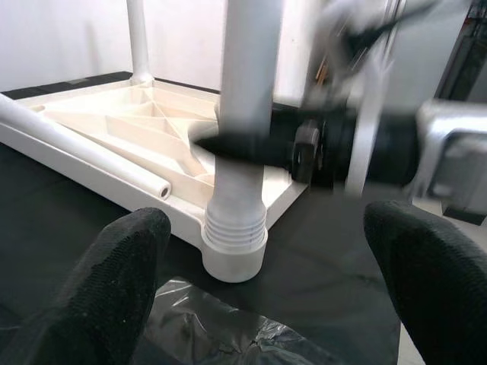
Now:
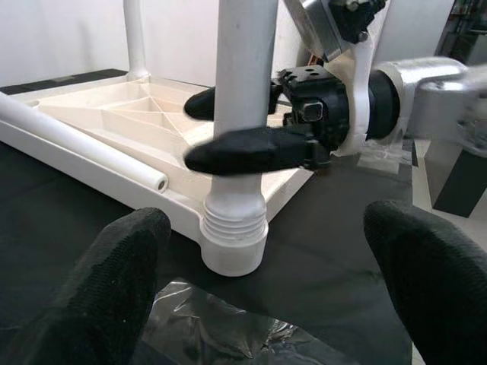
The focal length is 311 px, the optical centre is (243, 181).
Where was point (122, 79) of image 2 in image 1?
[125, 83]
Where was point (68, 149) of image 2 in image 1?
[72, 154]
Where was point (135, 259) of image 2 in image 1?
on the gripper
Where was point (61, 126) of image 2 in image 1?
[66, 132]
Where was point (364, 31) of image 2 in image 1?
moved
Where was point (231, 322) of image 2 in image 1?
[225, 321]
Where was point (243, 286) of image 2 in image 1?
[237, 287]
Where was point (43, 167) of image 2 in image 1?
[49, 171]
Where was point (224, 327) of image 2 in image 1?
[217, 326]
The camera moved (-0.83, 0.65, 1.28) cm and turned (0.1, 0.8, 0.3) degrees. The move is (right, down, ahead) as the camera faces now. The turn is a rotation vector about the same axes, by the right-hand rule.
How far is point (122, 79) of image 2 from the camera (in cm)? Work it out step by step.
In image 1: (125, 83)
Lens distortion: small
Corrected for the turn = (125, 83) rotated by (-0.1, -0.8, -0.3) degrees = (120, 84)
Parallax in y = 84 - 79 = 5 px, too small to triangulate
Estimated depth: about 63.1 cm
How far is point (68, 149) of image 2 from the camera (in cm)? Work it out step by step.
In image 1: (72, 154)
Lens distortion: small
Corrected for the turn = (72, 154) rotated by (-0.1, -0.8, -0.3) degrees = (66, 155)
Parallax in y = 155 - 149 = 6 px, too small to triangulate
Estimated depth: about 34.9 cm
